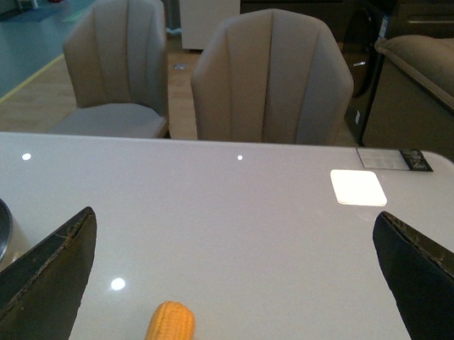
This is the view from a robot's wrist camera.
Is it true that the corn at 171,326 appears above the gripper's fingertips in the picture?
No

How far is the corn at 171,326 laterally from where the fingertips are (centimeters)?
Left 4.8 centimeters

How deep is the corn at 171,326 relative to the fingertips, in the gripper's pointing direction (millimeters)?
Approximately 149 millimeters

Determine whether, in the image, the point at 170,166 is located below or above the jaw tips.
Above

